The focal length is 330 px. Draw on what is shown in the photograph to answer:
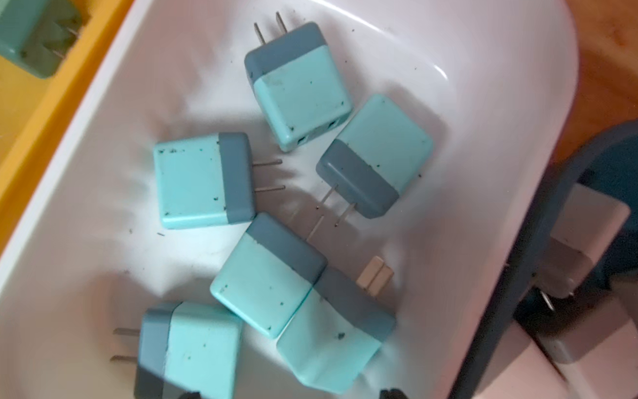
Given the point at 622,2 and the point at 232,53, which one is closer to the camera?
the point at 232,53

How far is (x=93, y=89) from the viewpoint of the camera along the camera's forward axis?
0.121 metres

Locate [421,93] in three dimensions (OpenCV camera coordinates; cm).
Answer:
(5.7, -5.5, 19.5)

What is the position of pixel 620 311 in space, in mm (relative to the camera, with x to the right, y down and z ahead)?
(144, 51, 169)

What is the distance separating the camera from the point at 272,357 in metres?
0.173

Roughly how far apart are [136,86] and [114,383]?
0.429 ft

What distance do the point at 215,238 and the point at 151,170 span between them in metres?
0.049

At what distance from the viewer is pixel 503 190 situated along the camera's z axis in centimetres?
13.5

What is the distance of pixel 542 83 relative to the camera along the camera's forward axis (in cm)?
13.8

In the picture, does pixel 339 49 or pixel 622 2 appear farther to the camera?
pixel 622 2

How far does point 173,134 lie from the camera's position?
176 mm

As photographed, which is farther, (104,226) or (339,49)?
(339,49)

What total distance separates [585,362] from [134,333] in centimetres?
22.6

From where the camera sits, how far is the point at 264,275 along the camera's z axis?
0.496 ft

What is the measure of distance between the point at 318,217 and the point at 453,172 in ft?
0.241

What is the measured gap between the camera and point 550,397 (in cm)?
16.1

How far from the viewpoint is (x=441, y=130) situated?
0.634 ft

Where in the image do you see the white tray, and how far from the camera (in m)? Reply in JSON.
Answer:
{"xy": [35, 241], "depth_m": 0.118}
